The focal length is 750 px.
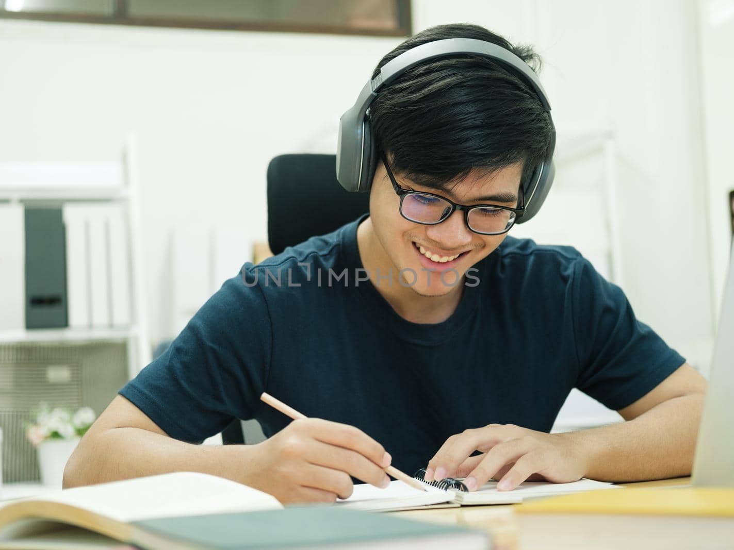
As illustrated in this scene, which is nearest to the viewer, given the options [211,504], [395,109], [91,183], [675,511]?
[675,511]

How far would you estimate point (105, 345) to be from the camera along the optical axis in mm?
2275

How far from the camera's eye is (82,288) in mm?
2029

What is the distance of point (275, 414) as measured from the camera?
1.11 metres

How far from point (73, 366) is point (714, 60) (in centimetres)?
218

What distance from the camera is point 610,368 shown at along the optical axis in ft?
3.74

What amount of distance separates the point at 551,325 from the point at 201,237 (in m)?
1.55

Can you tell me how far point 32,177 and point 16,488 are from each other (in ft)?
2.85

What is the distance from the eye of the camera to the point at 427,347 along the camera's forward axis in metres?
1.08

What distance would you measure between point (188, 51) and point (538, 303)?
6.36 ft

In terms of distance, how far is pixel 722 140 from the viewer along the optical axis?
91.1 inches

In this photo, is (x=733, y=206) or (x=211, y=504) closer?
(x=211, y=504)

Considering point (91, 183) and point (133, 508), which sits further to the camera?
point (91, 183)

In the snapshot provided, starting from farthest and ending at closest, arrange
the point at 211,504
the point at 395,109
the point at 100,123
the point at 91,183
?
the point at 100,123 → the point at 91,183 → the point at 395,109 → the point at 211,504

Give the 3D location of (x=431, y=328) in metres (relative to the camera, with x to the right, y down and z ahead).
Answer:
(0.09, 0.08, 1.09)

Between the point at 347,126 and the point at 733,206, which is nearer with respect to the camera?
the point at 347,126

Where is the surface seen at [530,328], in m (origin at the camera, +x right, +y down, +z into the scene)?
(0.25, 0.08, 1.15)

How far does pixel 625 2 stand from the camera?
255 centimetres

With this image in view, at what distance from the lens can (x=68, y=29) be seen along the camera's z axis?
254 cm

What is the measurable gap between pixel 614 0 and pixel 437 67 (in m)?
1.96

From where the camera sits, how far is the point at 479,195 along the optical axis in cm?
95

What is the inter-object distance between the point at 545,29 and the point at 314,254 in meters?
2.16

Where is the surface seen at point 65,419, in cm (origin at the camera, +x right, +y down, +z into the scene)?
(-84, 40, 207)
